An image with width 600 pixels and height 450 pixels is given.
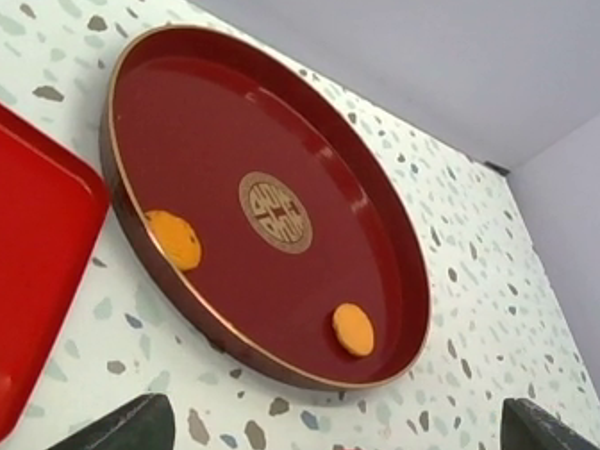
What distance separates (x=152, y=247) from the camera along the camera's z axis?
0.402 metres

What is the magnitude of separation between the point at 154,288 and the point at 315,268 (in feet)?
0.494

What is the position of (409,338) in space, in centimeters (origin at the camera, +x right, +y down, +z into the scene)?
(8.8, 9.1, 54.6)

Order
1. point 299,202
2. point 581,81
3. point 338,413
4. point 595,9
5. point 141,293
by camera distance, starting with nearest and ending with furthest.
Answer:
point 141,293, point 338,413, point 299,202, point 595,9, point 581,81

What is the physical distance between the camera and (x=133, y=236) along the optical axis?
413 mm

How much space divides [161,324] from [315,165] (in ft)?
0.839

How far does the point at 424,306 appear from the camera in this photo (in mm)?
571

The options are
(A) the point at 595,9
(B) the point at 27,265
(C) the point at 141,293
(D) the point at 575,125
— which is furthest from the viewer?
(D) the point at 575,125

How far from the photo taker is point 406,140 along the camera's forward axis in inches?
31.17

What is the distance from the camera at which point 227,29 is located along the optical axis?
2.105ft

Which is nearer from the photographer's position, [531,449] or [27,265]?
[531,449]

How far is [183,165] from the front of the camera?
0.488m

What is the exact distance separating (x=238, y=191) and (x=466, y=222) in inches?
14.47

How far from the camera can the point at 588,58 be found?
0.846 meters

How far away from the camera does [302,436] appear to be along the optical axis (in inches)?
16.88

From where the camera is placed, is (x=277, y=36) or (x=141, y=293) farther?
(x=277, y=36)

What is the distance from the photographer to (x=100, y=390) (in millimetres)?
352

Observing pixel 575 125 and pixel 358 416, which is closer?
pixel 358 416

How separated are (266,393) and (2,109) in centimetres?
21.7

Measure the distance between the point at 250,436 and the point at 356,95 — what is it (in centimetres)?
45.0

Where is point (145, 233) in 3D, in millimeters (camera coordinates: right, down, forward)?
(-85, 5, 400)

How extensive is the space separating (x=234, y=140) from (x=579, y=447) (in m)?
0.465

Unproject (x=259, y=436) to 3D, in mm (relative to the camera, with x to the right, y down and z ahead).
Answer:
(-24, 125, 404)
